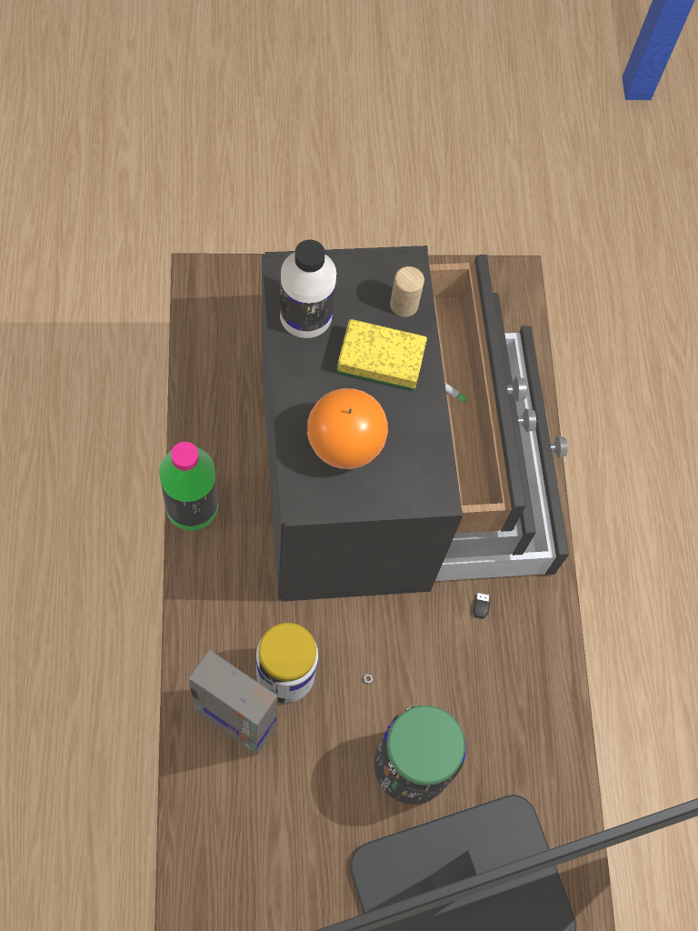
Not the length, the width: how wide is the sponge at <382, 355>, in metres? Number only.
0.08

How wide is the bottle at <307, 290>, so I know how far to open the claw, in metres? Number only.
0.05

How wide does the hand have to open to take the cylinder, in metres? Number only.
0.03

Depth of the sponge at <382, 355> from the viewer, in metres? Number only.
1.30

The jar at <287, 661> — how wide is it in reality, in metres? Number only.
0.06

